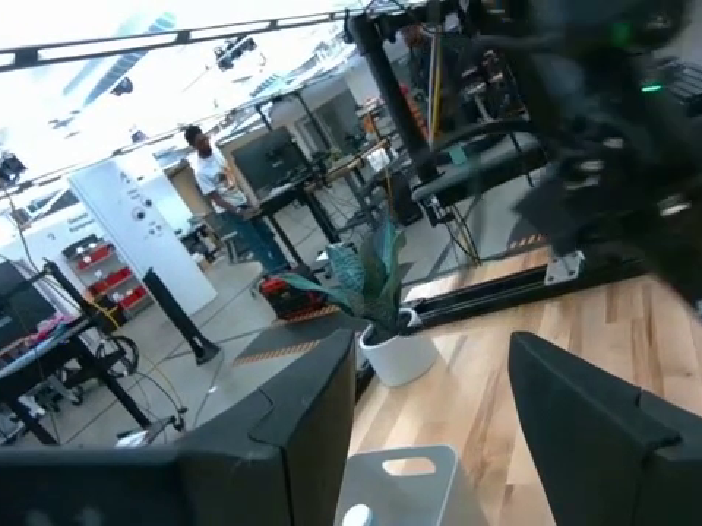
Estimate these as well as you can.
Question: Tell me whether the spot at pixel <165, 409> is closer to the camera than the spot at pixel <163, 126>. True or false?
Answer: True.

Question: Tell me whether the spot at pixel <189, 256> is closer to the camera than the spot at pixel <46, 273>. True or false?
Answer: False.

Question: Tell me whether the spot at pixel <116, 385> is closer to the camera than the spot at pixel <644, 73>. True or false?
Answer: False.

